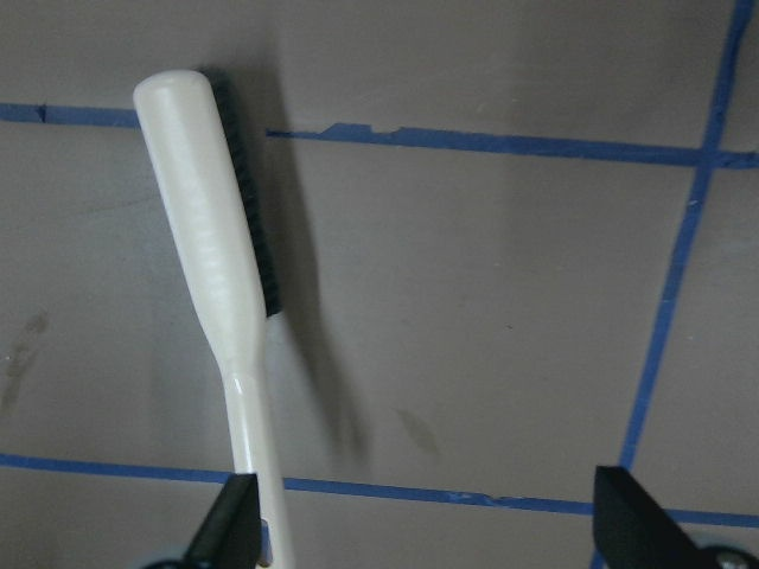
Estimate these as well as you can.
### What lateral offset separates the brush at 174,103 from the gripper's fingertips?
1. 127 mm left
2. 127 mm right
1.

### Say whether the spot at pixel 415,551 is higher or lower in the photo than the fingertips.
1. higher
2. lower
2.

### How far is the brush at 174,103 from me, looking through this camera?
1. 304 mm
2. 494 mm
1.

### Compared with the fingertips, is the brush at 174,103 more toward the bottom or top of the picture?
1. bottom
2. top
2.

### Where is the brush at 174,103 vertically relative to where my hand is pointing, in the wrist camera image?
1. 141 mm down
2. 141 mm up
2.

